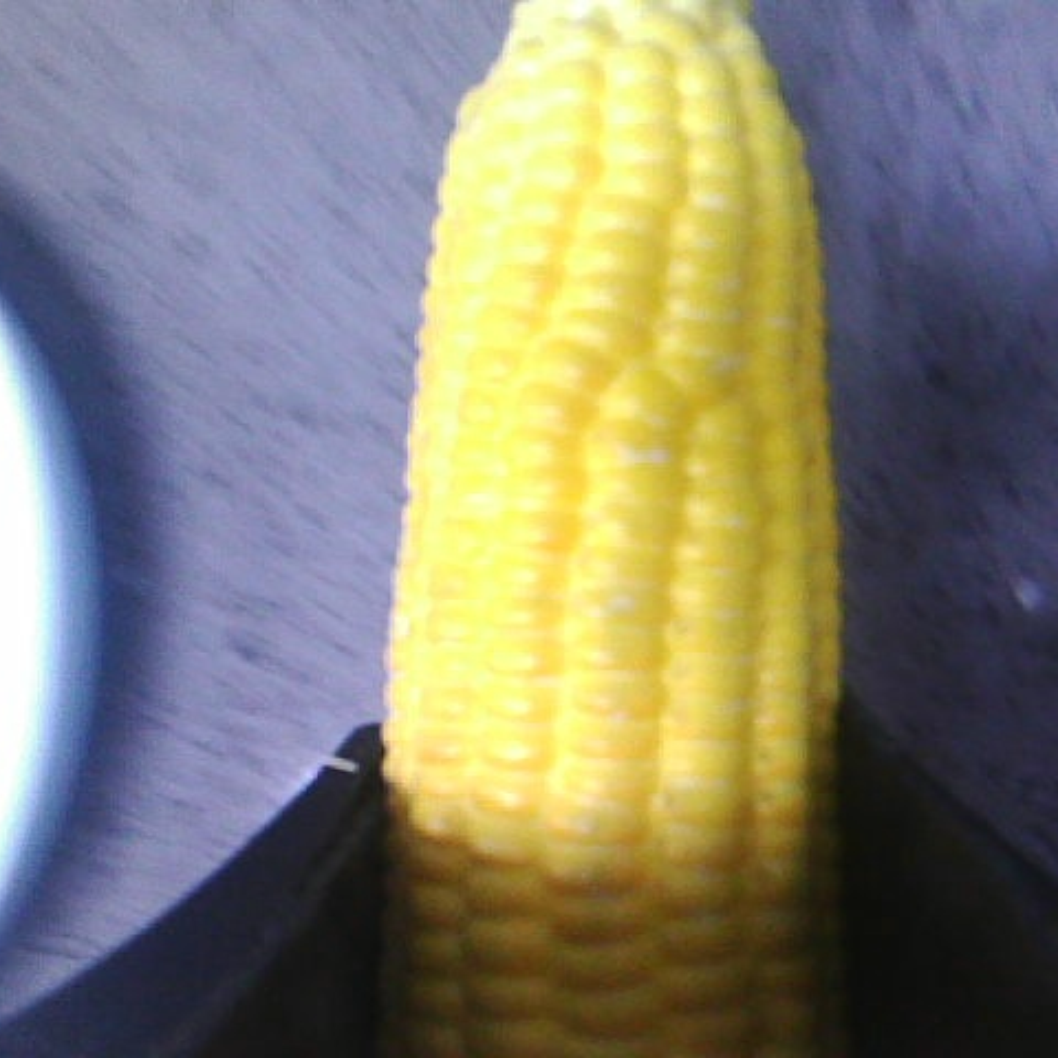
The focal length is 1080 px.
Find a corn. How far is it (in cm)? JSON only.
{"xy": [616, 640], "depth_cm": 9.5}
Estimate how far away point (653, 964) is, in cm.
9.0
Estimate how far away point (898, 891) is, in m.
0.090
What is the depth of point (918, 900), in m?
0.088
